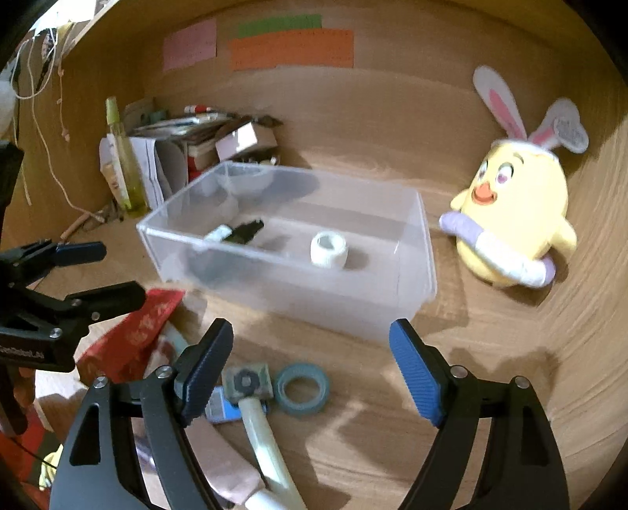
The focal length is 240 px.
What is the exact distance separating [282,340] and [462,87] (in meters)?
0.377

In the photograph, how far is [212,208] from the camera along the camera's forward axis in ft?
0.957

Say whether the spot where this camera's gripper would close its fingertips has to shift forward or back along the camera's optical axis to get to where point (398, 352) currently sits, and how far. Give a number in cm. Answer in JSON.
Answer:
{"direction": "back", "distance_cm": 2.9}

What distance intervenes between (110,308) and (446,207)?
16.58 inches

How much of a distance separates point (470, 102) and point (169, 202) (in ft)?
1.298

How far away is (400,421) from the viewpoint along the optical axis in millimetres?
142

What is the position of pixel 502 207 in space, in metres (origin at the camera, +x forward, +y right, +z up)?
(0.181, 0.192, 0.054)

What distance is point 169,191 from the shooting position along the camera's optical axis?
1.036 feet

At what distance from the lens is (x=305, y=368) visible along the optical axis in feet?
0.537

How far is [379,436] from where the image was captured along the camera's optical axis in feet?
0.442

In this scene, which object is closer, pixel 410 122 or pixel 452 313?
pixel 452 313

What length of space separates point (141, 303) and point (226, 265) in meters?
0.076

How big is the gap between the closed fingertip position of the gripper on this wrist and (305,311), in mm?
69

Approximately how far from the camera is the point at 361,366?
0.179 m

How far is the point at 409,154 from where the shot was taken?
311mm

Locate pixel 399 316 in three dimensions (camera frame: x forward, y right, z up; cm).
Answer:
(16.8, 6.7, -4.1)

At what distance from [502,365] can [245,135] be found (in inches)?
16.62

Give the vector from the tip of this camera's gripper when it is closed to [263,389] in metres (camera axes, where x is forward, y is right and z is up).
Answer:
(0.018, -0.033, -0.051)

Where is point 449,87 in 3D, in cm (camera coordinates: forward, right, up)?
(22.2, 18.8, 23.4)

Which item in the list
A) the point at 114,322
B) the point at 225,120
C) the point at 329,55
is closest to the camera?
the point at 114,322

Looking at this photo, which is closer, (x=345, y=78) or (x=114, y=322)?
(x=114, y=322)

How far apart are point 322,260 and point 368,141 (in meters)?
0.207

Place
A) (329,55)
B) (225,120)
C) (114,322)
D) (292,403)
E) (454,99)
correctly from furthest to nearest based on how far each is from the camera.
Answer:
(225,120), (329,55), (454,99), (114,322), (292,403)

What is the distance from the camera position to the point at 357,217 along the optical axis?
0.967 ft

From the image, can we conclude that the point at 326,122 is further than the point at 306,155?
No

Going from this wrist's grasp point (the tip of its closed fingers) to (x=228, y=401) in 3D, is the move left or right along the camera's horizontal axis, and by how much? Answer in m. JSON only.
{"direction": "left", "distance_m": 0.058}

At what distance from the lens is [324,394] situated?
0.149 metres
